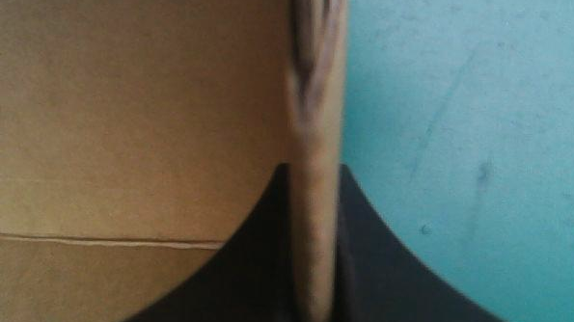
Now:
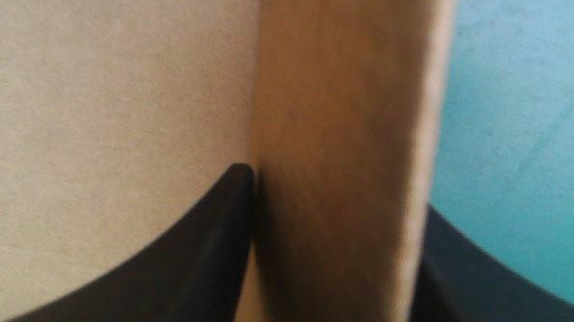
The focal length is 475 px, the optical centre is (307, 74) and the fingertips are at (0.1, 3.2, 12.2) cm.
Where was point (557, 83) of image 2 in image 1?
[444, 66]
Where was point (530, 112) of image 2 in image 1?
[430, 87]
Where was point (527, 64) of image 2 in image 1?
[423, 53]
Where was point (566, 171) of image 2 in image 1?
[460, 129]
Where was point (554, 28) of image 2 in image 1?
[437, 28]
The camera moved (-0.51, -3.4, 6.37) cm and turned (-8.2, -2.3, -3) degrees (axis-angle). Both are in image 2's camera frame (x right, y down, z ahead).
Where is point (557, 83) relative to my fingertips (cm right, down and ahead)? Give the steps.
In image 1: (444, 66)
Lens distortion: small
Without the rotation = (444, 66) rotated by (8.2, 2.3, 3) degrees = (469, 5)
Parallax in x = 469 - 557 = -88 px
Pixels from centre = 469 - 307 = 162 px
Depth = (focal length * move right - pixels from centre * move ahead) / parallax = (475 * (-0.51) - 162 * 6.37) / (-88) = (-242.25 - 1031.94) / (-88) = -1274.19 / (-88) = 14.5 cm
Right of the camera = (x - centre x) * depth / focal length = (557 - 307) * 14.5 / 475 = 7.6 cm
Down from the camera = (y - centre y) * depth / focal length = (83 - 74) * 14.5 / 475 = 0.3 cm
From the fingertips = (right, down, depth) - fingertips = (7.6, 0.3, 14.5) - (0.1, 3.2, 12.2) = (7.5, -2.9, 2.3) cm
Between the fingers? no
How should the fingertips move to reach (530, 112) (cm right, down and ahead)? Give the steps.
In image 1: (430, 87)
Lens distortion: small
Without the rotation = (430, 87) rotated by (8.2, 2.3, 3) degrees = (452, 26)
Parallax in y = 26 - 112 = -86 px
Pixels from centre = 26 - 74 = -48 px
Depth = (focal length * move down - pixels from centre * move ahead) / parallax = (475 * (-3.4) - (-48) * 6.37) / (-86) = (-1615 - (-305.76)) / (-86) = -1309.24 / (-86) = 15.2 cm
Right of the camera = (x - centre x) * depth / focal length = (530 - 307) * 15.2 / 475 = 7.1 cm
Down from the camera = (y - centre y) * depth / focal length = (112 - 74) * 15.2 / 475 = 1.2 cm
From the fingertips = (right, down, depth) - fingertips = (7.1, 1.2, 15.2) - (0.1, 3.2, 12.2) = (7.0, -2.0, 3.0) cm
Between the fingers? no
